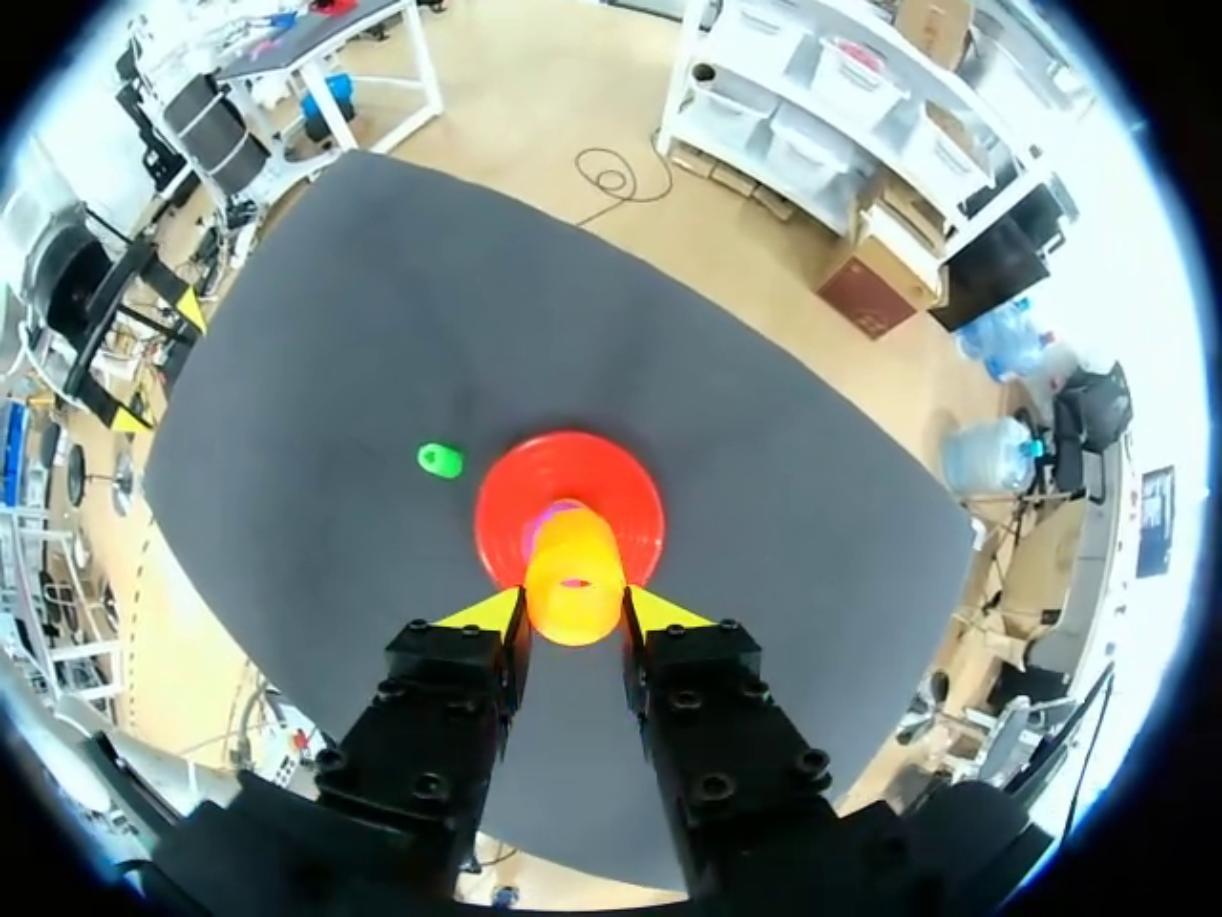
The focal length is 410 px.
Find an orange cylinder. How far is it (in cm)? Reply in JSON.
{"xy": [575, 583], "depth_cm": 12.4}
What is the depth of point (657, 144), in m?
1.296
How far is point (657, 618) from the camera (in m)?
0.109
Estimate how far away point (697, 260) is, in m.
1.260
